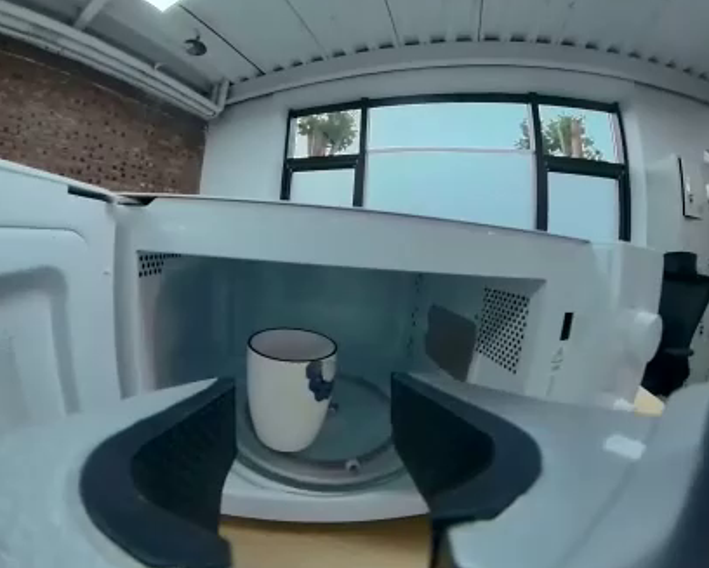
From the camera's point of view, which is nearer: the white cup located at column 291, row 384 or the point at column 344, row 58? the white cup located at column 291, row 384
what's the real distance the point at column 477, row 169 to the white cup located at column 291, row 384 2.58 meters
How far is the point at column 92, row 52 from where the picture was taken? 0.97 meters
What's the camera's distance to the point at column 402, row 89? 2.12 meters
